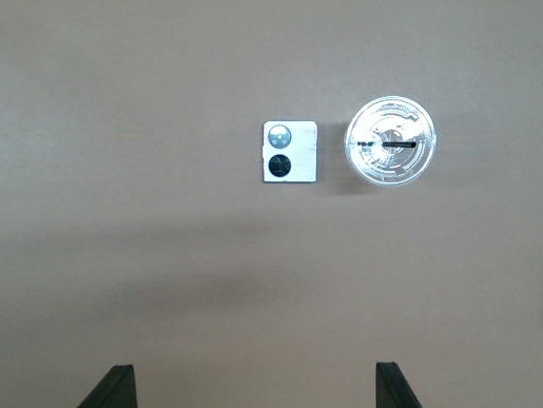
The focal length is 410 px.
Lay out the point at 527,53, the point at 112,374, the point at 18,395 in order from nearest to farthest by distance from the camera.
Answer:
the point at 112,374, the point at 527,53, the point at 18,395

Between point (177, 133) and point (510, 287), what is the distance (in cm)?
53.4

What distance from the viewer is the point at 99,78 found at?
23.00 inches

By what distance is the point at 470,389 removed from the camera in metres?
0.60

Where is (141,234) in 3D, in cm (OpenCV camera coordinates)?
(-19.1, 4.6, 60.5)

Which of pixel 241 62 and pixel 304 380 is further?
pixel 304 380

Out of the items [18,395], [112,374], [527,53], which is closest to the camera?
[112,374]

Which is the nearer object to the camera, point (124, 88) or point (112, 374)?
point (112, 374)

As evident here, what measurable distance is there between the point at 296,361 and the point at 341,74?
1.393ft

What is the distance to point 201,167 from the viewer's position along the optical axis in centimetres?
59.0

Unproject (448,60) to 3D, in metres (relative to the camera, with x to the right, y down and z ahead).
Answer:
(0.242, -0.196, 0.556)

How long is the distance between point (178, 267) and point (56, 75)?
0.32 m

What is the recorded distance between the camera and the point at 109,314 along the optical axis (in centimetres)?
62.1

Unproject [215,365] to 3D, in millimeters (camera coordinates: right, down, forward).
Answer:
(-86, 249, 620)

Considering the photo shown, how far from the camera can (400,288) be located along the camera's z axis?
59.2cm

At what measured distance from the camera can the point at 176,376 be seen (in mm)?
625

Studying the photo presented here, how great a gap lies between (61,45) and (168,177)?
0.23 metres

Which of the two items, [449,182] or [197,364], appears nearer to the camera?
[449,182]

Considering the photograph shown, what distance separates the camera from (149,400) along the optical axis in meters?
0.63

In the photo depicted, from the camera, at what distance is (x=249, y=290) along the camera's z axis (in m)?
0.60

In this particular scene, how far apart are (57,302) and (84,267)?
0.07m

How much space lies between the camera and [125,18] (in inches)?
22.60

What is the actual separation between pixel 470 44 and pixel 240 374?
0.58 meters
